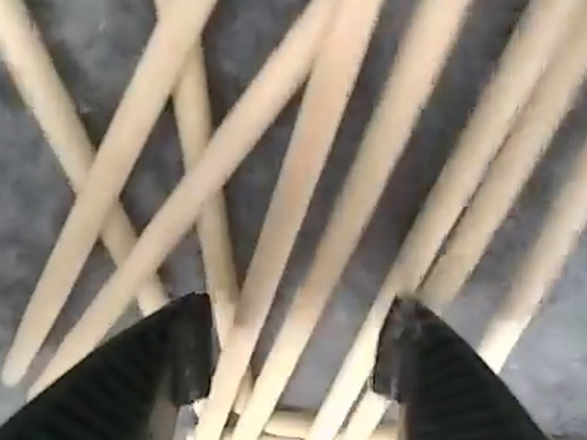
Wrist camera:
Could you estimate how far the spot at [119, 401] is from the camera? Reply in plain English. About 3.8 inches from the camera.
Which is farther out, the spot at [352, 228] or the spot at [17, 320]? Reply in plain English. The more distant is the spot at [17, 320].
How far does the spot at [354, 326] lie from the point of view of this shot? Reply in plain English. About 5.5 inches from the camera.
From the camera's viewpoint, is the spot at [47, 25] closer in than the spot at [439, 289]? Yes.
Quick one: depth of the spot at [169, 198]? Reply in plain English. The camera is 4.6 inches from the spot at [169, 198].
